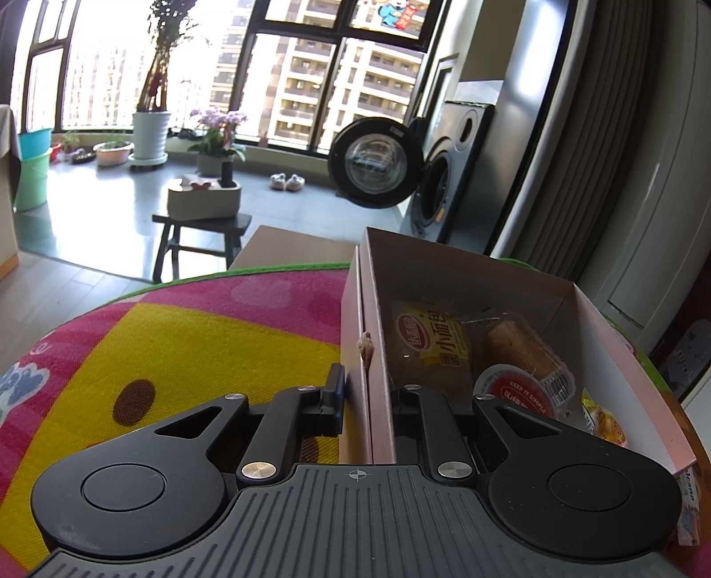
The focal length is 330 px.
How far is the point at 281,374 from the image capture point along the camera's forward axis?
18.4 centimetres

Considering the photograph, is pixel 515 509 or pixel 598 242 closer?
pixel 515 509

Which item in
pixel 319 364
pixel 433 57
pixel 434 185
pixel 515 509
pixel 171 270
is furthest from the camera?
pixel 433 57

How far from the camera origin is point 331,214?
1.93m

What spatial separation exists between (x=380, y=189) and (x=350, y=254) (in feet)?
4.86

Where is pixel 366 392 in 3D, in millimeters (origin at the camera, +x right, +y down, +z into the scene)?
(3, 33, 112)

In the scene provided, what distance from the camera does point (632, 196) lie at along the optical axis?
2.032 feet

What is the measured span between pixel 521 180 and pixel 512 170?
0.234ft

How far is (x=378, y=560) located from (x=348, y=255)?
31.4 cm

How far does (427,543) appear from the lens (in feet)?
0.14

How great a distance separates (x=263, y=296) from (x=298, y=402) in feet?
0.53

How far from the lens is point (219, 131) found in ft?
6.07

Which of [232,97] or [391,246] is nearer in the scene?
[391,246]

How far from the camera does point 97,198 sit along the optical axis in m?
1.39

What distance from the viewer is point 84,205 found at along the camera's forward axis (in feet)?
4.27

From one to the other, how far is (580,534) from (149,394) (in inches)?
7.39

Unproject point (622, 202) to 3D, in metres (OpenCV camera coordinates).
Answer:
(0.706, -0.255, 0.649)

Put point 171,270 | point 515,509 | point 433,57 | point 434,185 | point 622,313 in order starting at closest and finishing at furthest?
point 515,509, point 622,313, point 171,270, point 434,185, point 433,57

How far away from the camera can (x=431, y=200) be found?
1449mm

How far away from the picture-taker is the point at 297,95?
2270mm

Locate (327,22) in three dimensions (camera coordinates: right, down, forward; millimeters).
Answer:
(-224, -2070, 1846)

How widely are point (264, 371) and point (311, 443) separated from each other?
51 millimetres

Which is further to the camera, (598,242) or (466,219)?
(466,219)
